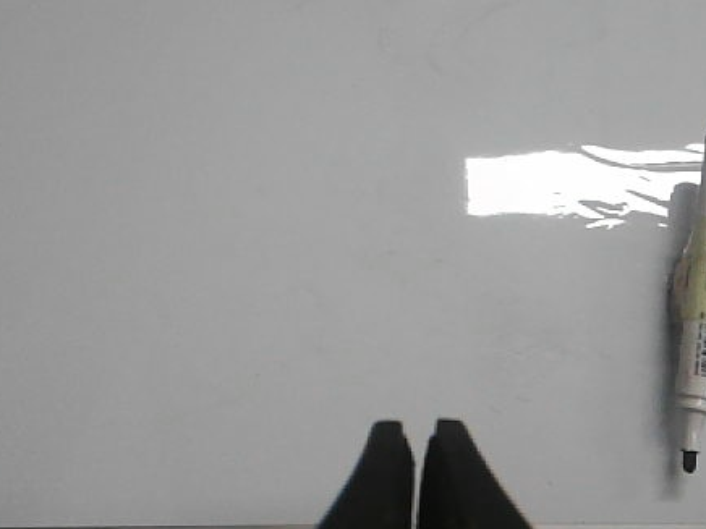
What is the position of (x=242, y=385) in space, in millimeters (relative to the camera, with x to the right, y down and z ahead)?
(-43, 47, 317)

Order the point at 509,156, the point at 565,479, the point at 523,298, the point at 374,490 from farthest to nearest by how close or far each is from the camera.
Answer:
the point at 509,156, the point at 523,298, the point at 565,479, the point at 374,490

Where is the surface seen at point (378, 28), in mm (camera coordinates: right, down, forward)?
(12, -112, 377)

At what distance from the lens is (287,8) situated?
1.263 ft

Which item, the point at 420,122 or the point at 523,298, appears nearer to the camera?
the point at 523,298

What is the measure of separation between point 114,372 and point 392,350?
109 millimetres

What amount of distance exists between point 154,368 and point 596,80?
0.229 meters

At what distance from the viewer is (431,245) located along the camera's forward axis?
33.4 cm

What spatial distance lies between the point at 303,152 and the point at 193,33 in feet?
0.279

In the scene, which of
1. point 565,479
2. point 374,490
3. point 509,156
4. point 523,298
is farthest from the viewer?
point 509,156

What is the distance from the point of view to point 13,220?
0.351 meters

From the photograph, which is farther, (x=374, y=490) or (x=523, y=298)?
(x=523, y=298)

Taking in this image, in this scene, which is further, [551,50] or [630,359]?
[551,50]

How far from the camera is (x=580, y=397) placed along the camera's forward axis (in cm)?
30.5

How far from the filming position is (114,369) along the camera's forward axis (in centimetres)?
32.4

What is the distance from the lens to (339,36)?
0.377 m

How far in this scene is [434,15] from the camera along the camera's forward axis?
378 millimetres

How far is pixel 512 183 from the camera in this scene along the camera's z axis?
1.120ft

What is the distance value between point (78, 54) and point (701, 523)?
33.3cm

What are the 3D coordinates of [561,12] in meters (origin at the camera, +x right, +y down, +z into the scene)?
(0.099, -0.120, 0.373)

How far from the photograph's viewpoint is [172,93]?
0.371 meters

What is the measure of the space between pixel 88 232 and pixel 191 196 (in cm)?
4.5

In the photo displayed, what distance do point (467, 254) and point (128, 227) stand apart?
14.3cm
